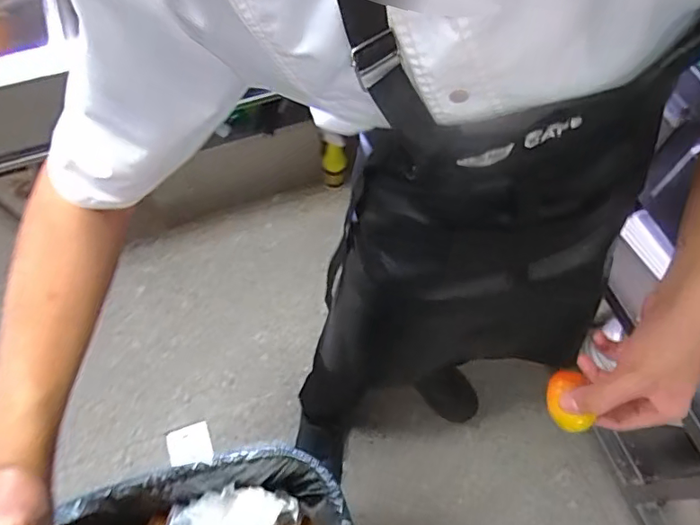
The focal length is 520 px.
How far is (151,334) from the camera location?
1.44m

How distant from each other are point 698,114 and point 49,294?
2.576 feet

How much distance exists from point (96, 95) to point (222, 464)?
0.47 metres

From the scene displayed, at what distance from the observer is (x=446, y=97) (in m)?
0.33

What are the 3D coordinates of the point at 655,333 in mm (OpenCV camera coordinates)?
(233, 55, 398)

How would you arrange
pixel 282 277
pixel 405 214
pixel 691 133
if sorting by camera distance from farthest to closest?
pixel 282 277
pixel 691 133
pixel 405 214

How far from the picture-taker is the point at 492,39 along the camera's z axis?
0.917 feet

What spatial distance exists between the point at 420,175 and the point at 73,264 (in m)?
0.34

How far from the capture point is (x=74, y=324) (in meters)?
0.45

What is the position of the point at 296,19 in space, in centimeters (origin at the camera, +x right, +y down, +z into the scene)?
(-3.0, -13.4, 28.8)

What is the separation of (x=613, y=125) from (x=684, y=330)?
217 millimetres

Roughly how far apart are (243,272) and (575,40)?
51.96 inches

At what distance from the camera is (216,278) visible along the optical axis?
4.963ft

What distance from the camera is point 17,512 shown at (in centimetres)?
35.9

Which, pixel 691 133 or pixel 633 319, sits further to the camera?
pixel 633 319

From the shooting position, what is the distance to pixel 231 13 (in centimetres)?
28.3

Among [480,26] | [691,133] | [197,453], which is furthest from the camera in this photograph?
[197,453]

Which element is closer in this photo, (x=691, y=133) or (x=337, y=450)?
(x=691, y=133)

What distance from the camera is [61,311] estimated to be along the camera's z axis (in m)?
0.44

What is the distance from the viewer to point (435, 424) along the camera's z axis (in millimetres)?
1344

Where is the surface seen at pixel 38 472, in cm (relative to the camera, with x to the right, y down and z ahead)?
(-24.5, 16.5, 41.0)

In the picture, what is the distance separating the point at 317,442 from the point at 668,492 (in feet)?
2.46

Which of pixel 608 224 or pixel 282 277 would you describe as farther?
pixel 282 277
